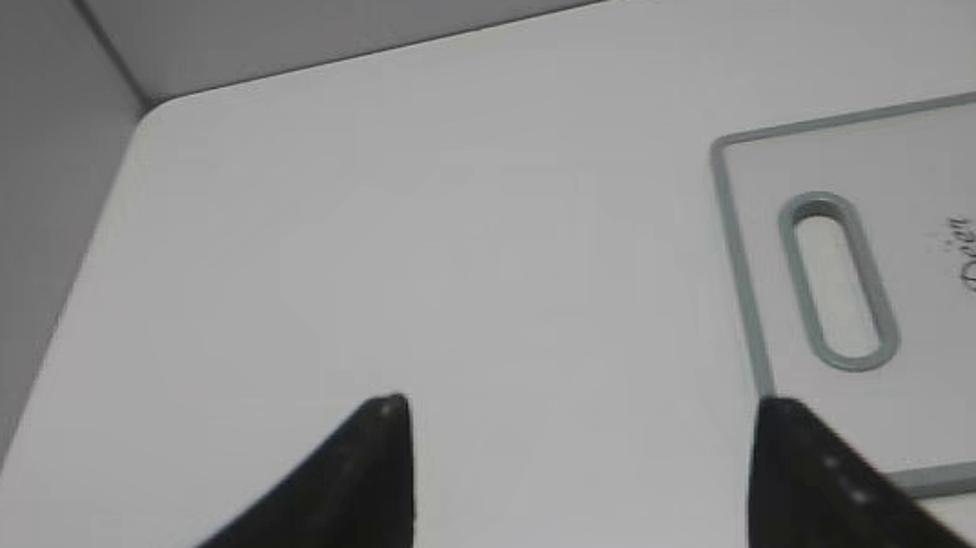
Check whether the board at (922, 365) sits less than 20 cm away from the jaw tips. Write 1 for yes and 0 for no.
0
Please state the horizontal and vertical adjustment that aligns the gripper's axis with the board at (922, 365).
15.9 cm to the right; 12.9 cm down
